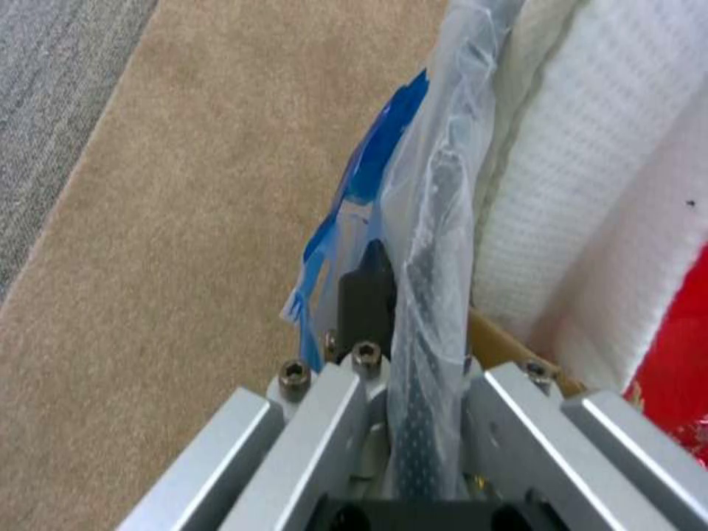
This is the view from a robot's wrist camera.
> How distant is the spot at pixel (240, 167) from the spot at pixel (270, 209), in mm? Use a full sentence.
The Euclidean distance from the spot at pixel (270, 209) to the spot at pixel (240, 167) measures 63 millimetres.
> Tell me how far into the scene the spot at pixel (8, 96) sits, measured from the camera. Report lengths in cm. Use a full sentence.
In this image, the depth of the spot at pixel (8, 96) is roughly 45 centimetres.
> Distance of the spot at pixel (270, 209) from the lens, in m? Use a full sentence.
From the lens, the spot at pixel (270, 209) is about 0.46 metres away.
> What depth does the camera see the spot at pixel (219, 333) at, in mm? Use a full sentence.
From the lens, the spot at pixel (219, 333) is about 397 millimetres away.
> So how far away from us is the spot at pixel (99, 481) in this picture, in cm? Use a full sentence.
The spot at pixel (99, 481) lies at roughly 33 centimetres from the camera.
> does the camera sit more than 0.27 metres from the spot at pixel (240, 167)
yes
